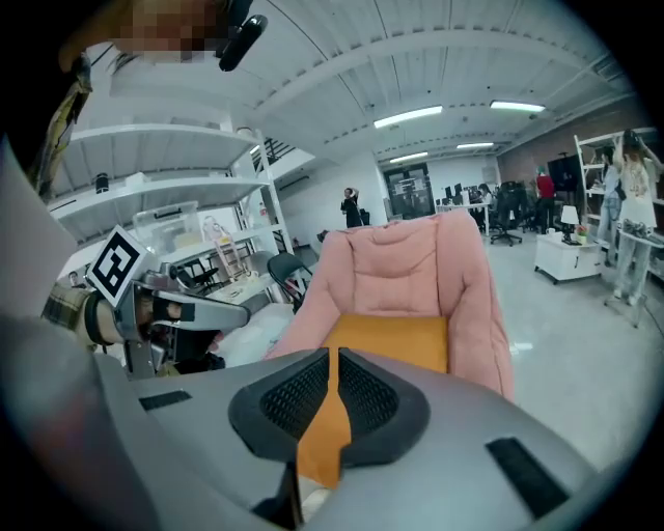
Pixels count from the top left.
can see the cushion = 1
